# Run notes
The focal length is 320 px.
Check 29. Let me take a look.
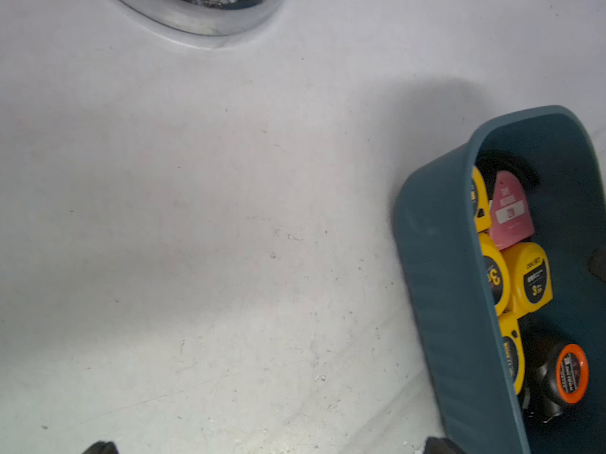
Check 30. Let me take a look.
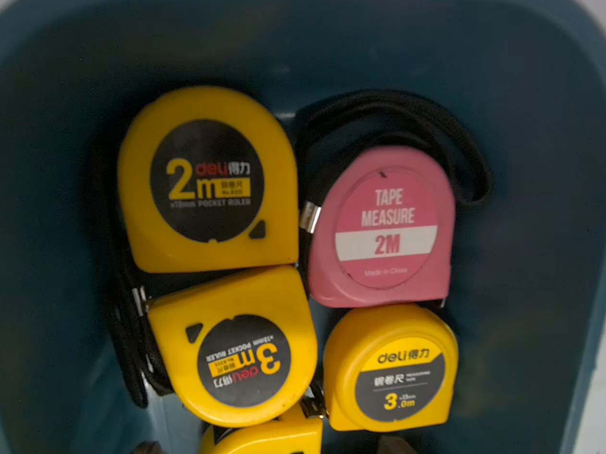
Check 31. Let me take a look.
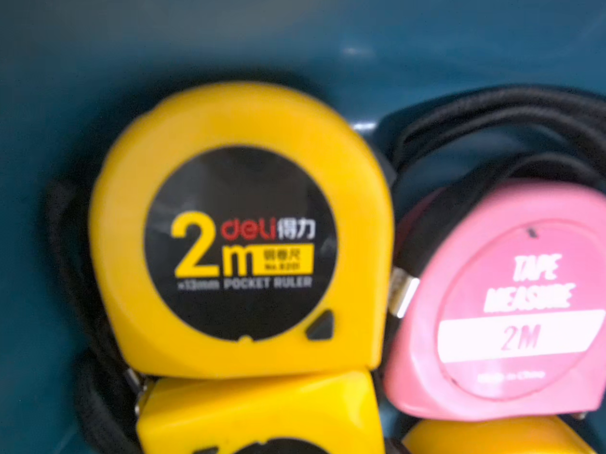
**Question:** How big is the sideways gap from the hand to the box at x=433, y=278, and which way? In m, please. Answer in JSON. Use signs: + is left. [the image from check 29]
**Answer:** {"left_m": -0.110}

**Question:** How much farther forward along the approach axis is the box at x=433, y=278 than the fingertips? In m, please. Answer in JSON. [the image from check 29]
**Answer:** {"value_m": 0.115}

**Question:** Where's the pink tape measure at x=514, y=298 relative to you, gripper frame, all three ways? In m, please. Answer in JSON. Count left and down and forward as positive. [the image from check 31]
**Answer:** {"left_m": -0.063, "down_m": -0.046, "forward_m": 0.006}

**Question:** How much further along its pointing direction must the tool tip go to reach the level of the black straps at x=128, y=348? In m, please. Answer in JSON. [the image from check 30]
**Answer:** {"value_m": 0.031}

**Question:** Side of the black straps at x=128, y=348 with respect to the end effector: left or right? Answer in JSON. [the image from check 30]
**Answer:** {"value": "left"}

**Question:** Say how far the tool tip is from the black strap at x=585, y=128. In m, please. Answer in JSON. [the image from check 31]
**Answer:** {"value_m": 0.112}

